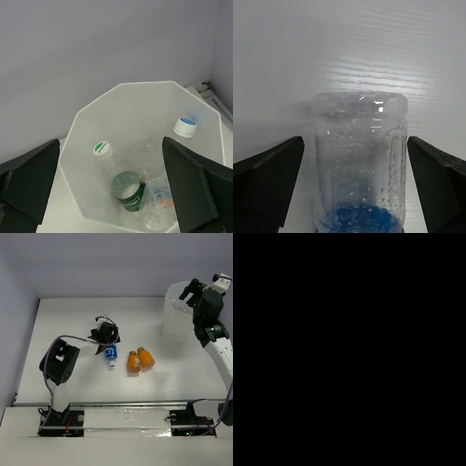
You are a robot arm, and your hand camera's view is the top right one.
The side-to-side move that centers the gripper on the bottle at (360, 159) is 0.5 cm to the right.
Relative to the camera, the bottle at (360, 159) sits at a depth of 14.2 cm.
